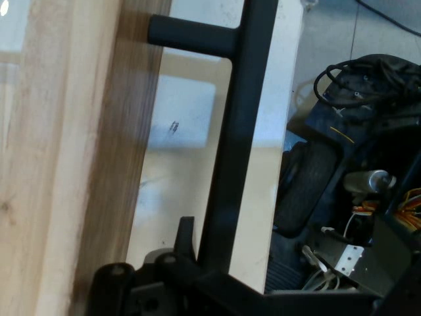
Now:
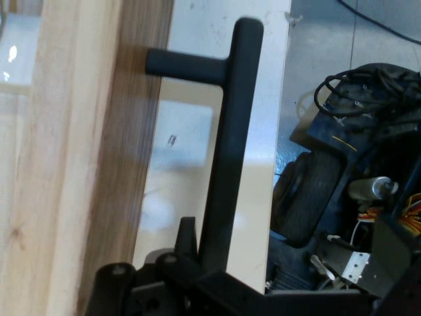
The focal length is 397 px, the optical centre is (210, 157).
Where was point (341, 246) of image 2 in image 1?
[335, 238]
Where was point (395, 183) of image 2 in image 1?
[393, 177]
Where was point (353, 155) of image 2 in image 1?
[350, 146]
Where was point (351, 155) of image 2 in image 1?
[348, 147]
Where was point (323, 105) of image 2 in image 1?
[322, 94]
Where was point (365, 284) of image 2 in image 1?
[357, 277]
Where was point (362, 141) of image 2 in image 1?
[360, 133]
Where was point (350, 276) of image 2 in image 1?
[343, 268]
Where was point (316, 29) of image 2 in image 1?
[318, 17]
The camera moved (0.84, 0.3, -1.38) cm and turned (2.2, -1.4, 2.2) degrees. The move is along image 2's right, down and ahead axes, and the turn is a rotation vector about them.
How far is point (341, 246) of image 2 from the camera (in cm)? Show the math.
Same point in image 1: (335, 238)
Lens distortion: small
Corrected for the turn = (335, 238) rotated by (-2.2, 1.4, -2.2) degrees = (350, 250)
Shift in x = 350 - 341 = 9 px, too small to triangulate
Depth by eye: about 55.9 cm
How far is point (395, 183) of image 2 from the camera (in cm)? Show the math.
Same point in image 1: (393, 177)
Lens distortion: small
Corrected for the turn = (393, 177) rotated by (-2.2, 1.4, -2.2) degrees = (406, 185)
Shift in x = 406 - 395 = 11 px
Pixels from centre = 406 - 210 = 196 px
Depth = (focal length * move right - pixels from centre * move ahead) / shift = (397 * 0.84 - 196 * (-1.38)) / 11 = (333.48 - (-270.48)) / 11 = 603.96 / 11 = 54.9 cm
